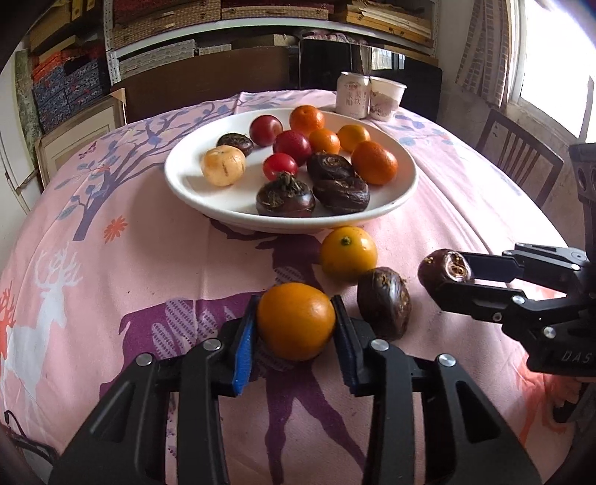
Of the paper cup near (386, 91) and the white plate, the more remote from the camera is the paper cup.
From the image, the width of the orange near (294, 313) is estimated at 3.5 cm.
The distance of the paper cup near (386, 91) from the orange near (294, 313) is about 42.8 cm.
